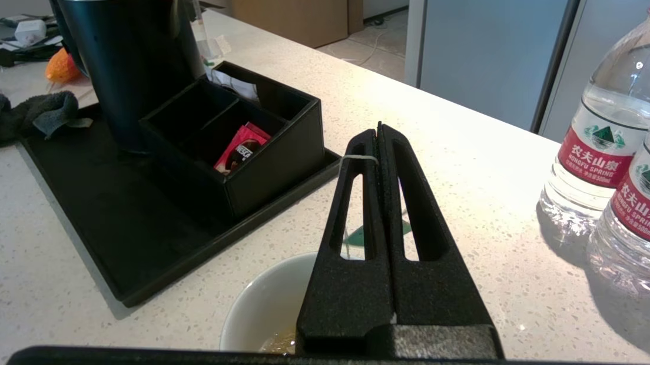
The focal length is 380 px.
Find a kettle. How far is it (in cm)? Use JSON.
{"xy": [127, 47], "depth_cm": 38.9}
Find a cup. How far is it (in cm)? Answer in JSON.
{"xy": [262, 306], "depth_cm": 20.1}
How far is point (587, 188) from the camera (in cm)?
30.6
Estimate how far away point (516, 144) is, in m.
0.454
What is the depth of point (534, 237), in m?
0.340
